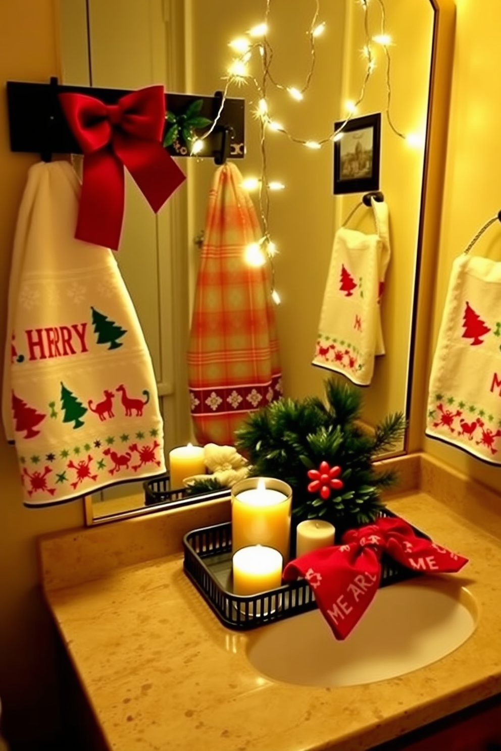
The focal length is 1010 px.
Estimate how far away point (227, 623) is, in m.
1.19
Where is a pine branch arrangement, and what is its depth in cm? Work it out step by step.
Position in the image: (322, 453)
Endpoints: (250, 415), (384, 486)
Span in pixels = sqrt((384 - 250)^2 + (486 - 415)^2) = 152 px
Actual span ≈ 20.0 cm
Distance from the camera = focal length * actual span / span in pixels = 1010 * 20.0 / 152 = 132.9 cm
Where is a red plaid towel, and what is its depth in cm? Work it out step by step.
Position in the image: (231, 320)
Endpoints: (231, 444), (233, 164)
Span in pixels = sqrt((233 - 231)^2 + (444 - 164)^2) = 280 px
Actual span ≈ 39.3 cm
Distance from the camera = focal length * actual span / span in pixels = 1010 * 39.3 / 280 = 141.8 cm
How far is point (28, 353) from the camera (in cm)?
114.4
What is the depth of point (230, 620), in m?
1.19
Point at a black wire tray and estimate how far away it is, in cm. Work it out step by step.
Position in the image: (263, 604)
Endpoints: (185, 572), (417, 575)
Span in pixels = sqrt((417 - 185)^2 + (575 - 572)^2) = 232 px
Actual span ≈ 28.4 cm
Distance from the camera = focal length * actual span / span in pixels = 1010 * 28.4 / 232 = 123.6 cm
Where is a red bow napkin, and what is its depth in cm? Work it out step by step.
Position in the image: (363, 568)
Endpoints: (285, 580), (433, 542)
Span in pixels = sqrt((433 - 285)^2 + (580 - 542)^2) = 153 px
Actual span ≈ 18.7 cm
Distance from the camera = focal length * actual span / span in pixels = 1010 * 18.7 / 153 = 123.4 cm
